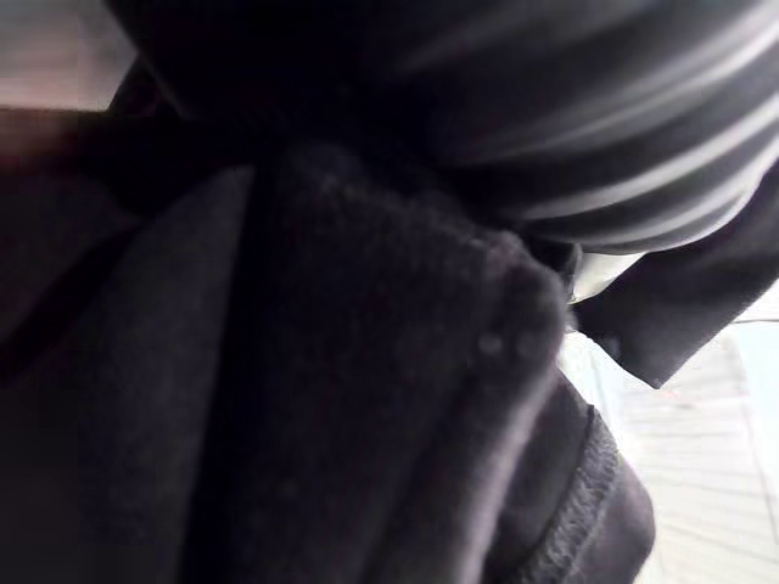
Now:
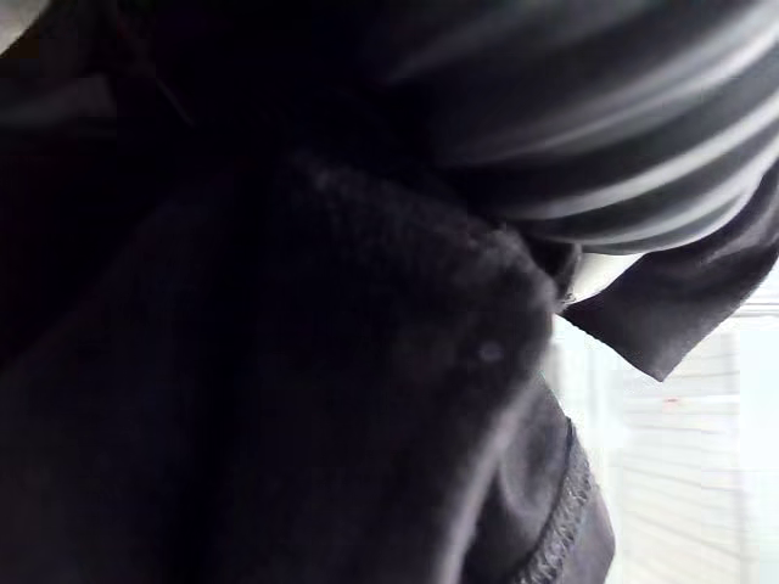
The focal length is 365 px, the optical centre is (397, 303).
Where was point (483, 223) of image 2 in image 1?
on the gripper
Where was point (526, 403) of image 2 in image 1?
on the gripper
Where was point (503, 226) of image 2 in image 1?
on the gripper
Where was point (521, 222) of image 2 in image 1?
on the gripper
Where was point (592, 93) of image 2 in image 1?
on the gripper
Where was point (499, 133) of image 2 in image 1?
on the gripper
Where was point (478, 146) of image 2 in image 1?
on the gripper
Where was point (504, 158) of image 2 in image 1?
on the gripper
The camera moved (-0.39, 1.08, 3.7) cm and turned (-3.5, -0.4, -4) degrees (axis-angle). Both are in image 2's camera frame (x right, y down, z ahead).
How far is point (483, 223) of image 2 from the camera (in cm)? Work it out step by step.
Match in image 1: it moves with the camera, so can't triangulate
Depth by eye ≈ 6.1 cm
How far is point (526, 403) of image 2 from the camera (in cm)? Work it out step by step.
Match in image 1: it moves with the camera, so can't triangulate
Depth by eye ≈ 6.1 cm
